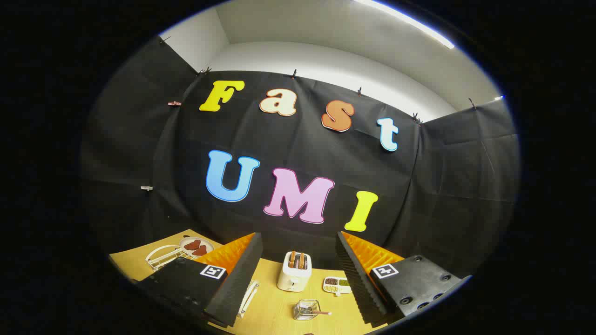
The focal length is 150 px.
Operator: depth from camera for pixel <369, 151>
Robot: 36.0 inches
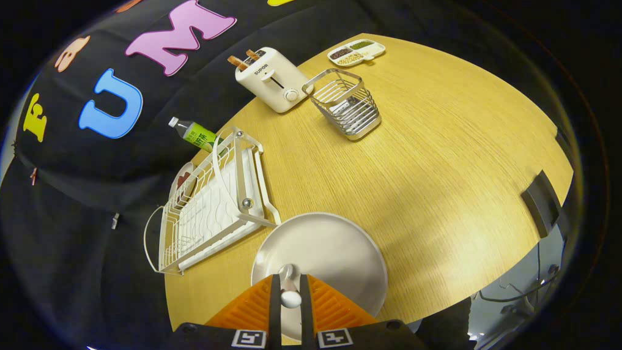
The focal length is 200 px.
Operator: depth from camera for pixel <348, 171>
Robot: 11.4 inches
